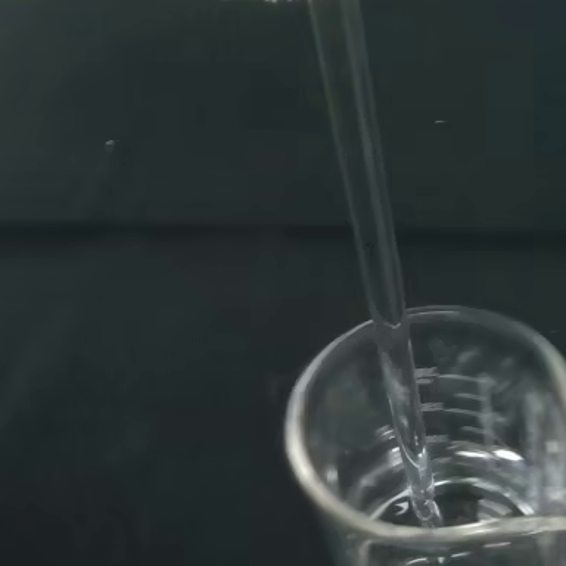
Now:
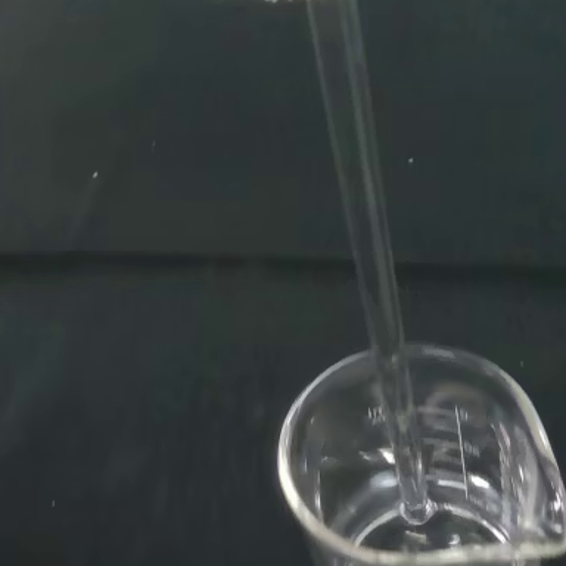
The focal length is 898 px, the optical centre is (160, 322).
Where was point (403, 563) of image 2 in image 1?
[420, 537]
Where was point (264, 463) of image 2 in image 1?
[276, 436]
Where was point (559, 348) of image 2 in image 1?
out of view
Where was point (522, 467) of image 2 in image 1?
[552, 437]
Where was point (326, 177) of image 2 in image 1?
[346, 141]
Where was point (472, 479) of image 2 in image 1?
[496, 450]
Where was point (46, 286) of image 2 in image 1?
[56, 257]
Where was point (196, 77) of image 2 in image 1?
[212, 41]
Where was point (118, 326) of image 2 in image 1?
[129, 297]
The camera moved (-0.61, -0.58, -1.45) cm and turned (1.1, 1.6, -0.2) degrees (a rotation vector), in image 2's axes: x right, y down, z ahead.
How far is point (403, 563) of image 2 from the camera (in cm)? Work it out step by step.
Same point in image 1: (420, 537)
Lens distortion: small
Corrected for the turn = (420, 537) rotated by (-1.1, -1.6, 0.2) degrees = (393, 554)
Shift in x = 393 - 403 = -10 px
Pixels from centre = 393 - 160 = 233 px
Depth = (focal length * move right - pixels from centre * move ahead) / shift = (898 * (-0.61) - 233 * (-1.45)) / (-10) = (-547.78 - (-337.85)) / (-10) = -209.93 / (-10) = 21.0 cm
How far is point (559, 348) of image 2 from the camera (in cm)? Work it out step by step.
Same point in image 1: out of view, so can't triangulate
Depth by eye ≈ 35.8 cm
